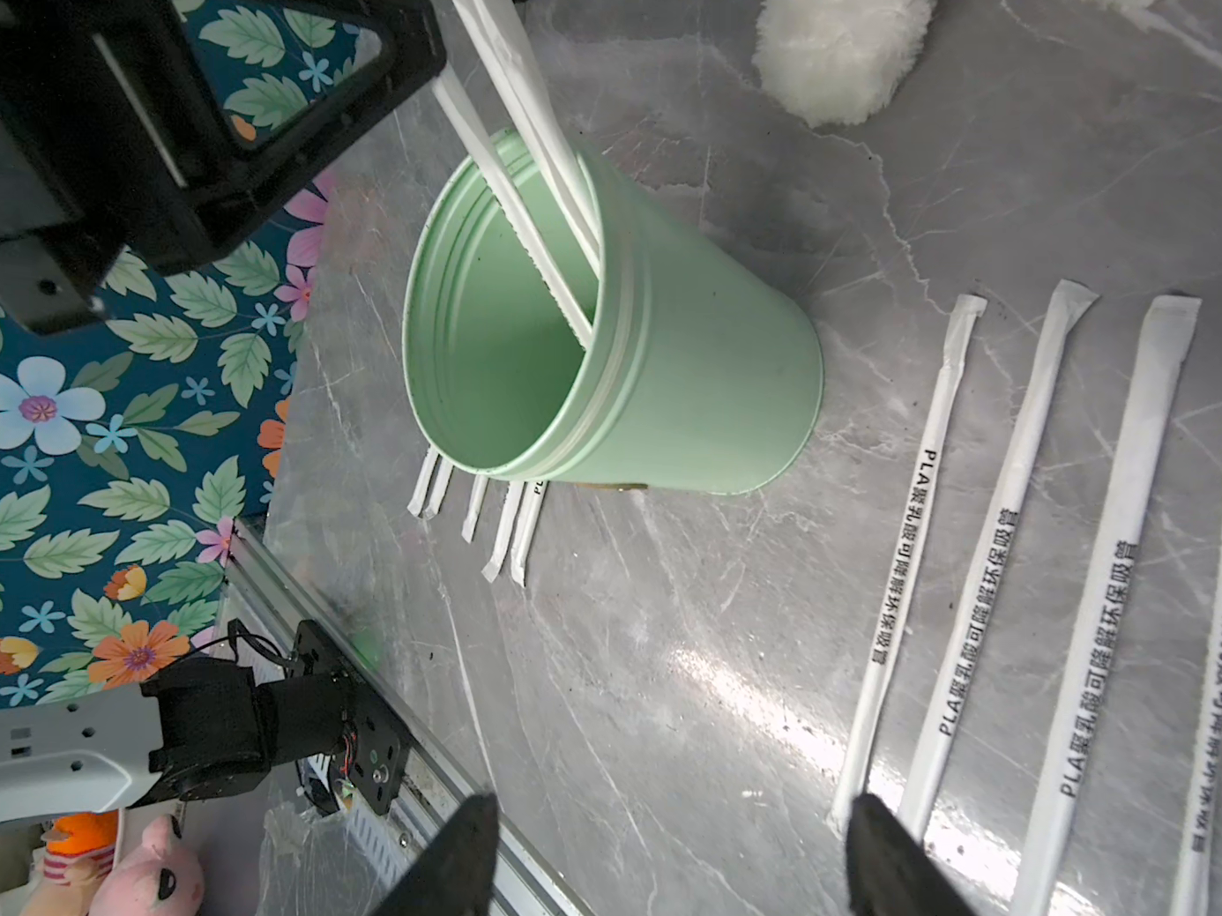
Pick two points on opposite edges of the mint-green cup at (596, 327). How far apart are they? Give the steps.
True span ~ 18.1 cm
Edges: (409, 283), (822, 380)
Span in the image = sqrt((822 - 409)**2 + (380 - 283)**2) = 424 px
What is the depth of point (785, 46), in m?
0.256
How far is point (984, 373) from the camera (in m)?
0.245
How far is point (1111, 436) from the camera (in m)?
0.220
